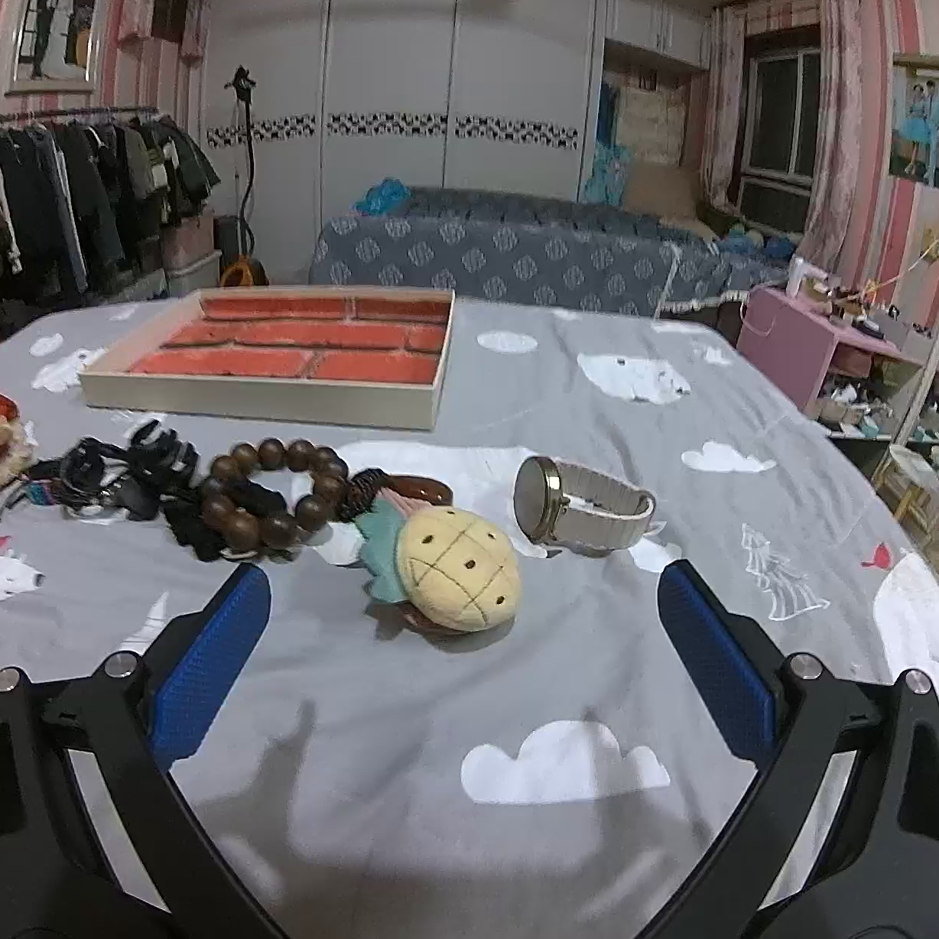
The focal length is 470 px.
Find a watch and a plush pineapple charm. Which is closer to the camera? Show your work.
Watch: pixel (563, 501), depth ≈ 23.2 cm
Plush pineapple charm: pixel (444, 560), depth ≈ 17.9 cm
Depths: 17.9 < 23.2
Answer: plush pineapple charm
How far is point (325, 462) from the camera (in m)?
0.270
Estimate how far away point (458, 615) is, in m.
0.172
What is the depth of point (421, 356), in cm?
44.0
